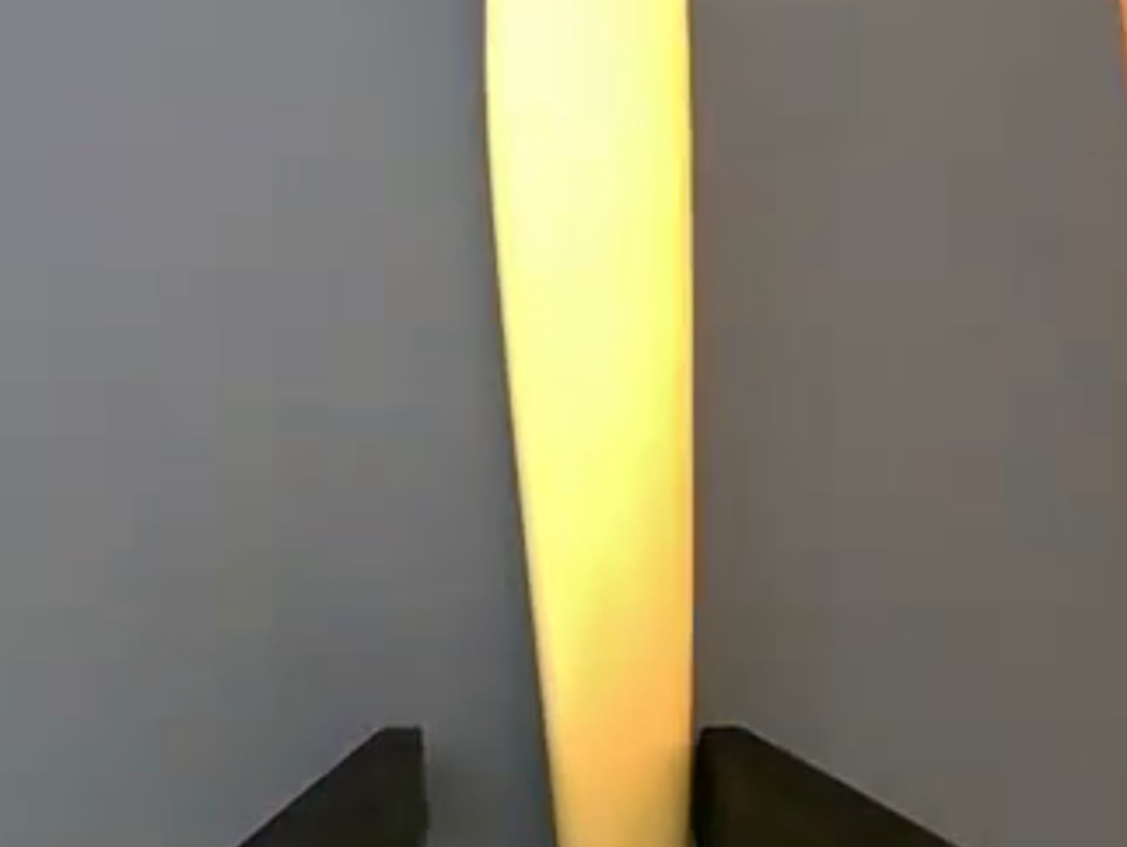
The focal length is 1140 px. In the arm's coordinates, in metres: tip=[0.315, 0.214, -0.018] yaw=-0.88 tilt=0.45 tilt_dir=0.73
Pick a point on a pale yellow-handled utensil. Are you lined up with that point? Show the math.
Pale yellow-handled utensil: at (589, 460)
Where the gripper would land: (556, 773)
Gap right in the picture: about 0.002 m
Gap up in the picture: about 0.027 m
Picture right, in the arm's axes = (cos(yaw), sin(yaw)) = (cos(-0.88), sin(-0.88)) = (0.637, -0.771)
Picture up, in the arm's axes = (-sin(yaw), cos(yaw)) = (0.771, 0.637)
Move = gap right * picture right + gap up * picture up = 0.002 * (0.637, -0.771) + 0.027 * (0.771, 0.637) = (0.022, 0.016) m
New position = tip + move = (0.315, 0.214) + (0.022, 0.016) = (0.337, 0.230) m
Length of the move = sqrt(0.022^2 + 0.016^2) = 0.027 m
Lined up (within 0.02 m)? 0.027 >= 0.02, so no
